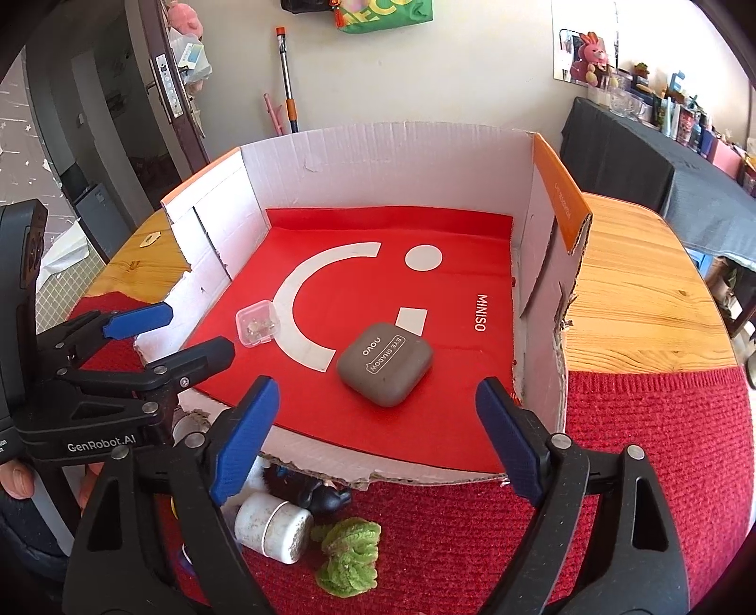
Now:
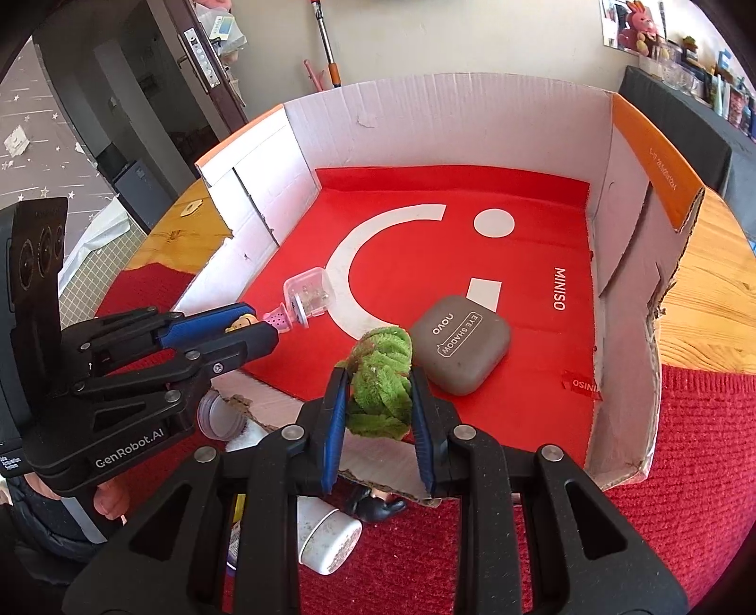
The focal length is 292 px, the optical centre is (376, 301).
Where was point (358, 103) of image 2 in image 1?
[305, 149]
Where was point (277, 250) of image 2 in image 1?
[230, 284]
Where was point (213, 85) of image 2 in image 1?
[176, 115]
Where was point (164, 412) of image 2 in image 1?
[139, 420]
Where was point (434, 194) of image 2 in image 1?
[372, 232]
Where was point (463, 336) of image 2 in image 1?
[388, 355]
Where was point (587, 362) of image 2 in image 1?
[507, 374]
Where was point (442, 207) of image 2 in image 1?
[377, 245]
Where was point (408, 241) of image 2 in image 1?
[346, 276]
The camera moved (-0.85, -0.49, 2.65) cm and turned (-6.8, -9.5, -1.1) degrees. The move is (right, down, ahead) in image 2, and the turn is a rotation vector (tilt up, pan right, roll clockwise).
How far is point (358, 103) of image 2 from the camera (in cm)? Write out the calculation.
In image 1: (305, 149)
Lens distortion: too large to triangulate
Estimated depth: about 20.4 cm
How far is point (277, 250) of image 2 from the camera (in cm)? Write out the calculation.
In image 1: (230, 284)
Lens distortion: too large to triangulate
Estimated depth: about 25.5 cm
